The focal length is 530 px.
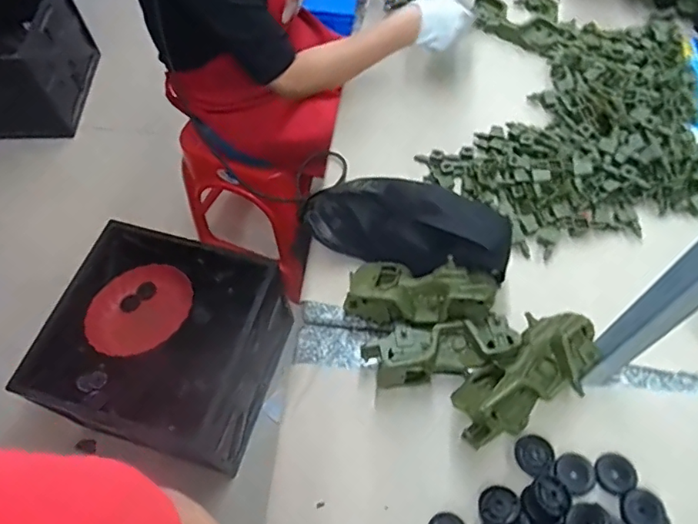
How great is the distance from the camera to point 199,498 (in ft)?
4.25

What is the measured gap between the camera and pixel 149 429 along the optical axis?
45.89 inches

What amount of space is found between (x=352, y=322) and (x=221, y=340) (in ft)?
1.98

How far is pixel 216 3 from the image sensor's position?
0.79m

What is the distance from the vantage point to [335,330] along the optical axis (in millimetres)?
712

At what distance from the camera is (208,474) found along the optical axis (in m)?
1.33

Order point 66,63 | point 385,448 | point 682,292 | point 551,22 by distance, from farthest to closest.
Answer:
point 66,63, point 551,22, point 385,448, point 682,292

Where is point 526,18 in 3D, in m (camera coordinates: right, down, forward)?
(0.335, -0.459, 1.001)

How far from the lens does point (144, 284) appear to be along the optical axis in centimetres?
132.0

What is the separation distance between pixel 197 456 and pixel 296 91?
83.6 centimetres

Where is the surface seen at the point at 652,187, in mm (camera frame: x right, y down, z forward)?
(448, -110, 785)

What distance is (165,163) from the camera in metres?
2.25

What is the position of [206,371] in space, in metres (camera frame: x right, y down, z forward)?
(-0.325, 0.249, 1.212)

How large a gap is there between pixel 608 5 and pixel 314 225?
77.7 centimetres

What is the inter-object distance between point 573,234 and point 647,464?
0.31 meters

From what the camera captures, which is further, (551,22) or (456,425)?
(551,22)

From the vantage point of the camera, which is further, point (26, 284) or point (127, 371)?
point (26, 284)

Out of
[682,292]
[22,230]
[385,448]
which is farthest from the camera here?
[22,230]

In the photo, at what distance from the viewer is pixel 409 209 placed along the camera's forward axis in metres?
0.66

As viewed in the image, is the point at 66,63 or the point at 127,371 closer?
the point at 127,371

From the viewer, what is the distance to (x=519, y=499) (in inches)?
23.08

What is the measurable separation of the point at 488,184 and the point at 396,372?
34.3 cm

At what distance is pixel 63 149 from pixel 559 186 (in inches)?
77.28
